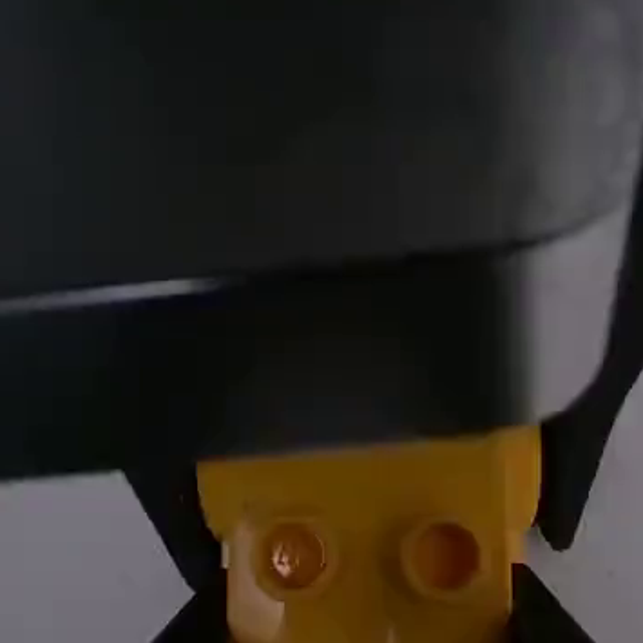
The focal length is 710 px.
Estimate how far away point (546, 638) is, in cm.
7.1
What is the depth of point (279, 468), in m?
0.080
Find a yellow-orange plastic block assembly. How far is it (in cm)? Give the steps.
Position in the image: (368, 556)
Edges: (229, 601), (509, 601)
Apparent span = 509 - 229 = 280 px
True span ≈ 3.1 cm
Distance = focal length · true span / apparent span = 710 · 3.1 / 280 = 7.9 cm
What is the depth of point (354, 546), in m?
0.078
